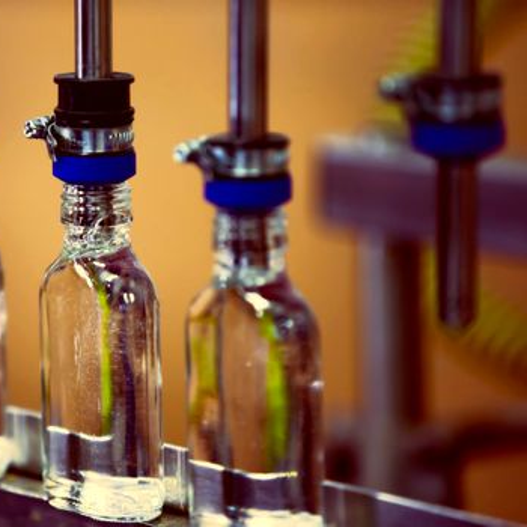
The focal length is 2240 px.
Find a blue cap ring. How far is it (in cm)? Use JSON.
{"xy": [458, 139], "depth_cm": 61.5}
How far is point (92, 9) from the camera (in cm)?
64.2
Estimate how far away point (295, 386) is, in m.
0.67
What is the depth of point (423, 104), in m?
0.62
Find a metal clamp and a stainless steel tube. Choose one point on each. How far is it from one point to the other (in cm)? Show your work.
Metal clamp: at (444, 97), depth: about 61.3 cm
Stainless steel tube: at (456, 243), depth: about 62.6 cm
Offset in the image plane: about 4.0 cm
Depth offset = 62.6 - 61.3 = 1.3 cm
Straight-line distance = sqrt(offset in the image plane^2 + depth offset^2) = sqrt(4.0^2 + 1.3^2) = 4.2 cm
